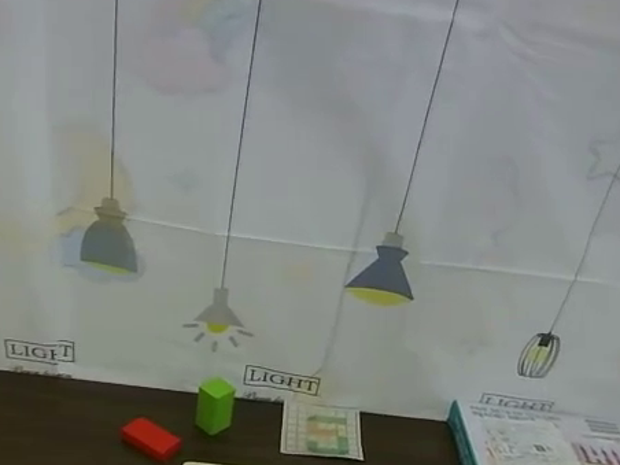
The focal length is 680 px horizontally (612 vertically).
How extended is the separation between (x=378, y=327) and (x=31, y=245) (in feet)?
1.32

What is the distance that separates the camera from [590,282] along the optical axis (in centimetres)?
73.0

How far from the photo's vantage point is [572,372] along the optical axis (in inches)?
31.30

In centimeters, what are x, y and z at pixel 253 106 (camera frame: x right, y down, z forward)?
(-5.4, -13.4, 65.3)

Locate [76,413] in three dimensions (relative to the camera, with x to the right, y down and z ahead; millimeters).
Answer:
(-275, 236, 786)

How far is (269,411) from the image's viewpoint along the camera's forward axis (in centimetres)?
82.1

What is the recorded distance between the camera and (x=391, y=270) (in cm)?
72.3

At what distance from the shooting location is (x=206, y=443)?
0.75 metres

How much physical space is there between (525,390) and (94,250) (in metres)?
0.54

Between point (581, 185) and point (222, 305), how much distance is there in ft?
1.33

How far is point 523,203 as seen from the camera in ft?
2.23

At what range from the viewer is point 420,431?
0.82 m

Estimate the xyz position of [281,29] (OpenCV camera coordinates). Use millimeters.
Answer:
(-26, -203, 618)

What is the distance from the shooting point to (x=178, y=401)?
843 millimetres

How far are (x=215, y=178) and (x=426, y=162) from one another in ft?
0.70

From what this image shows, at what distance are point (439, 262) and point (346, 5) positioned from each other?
298 millimetres

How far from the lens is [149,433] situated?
73.1cm
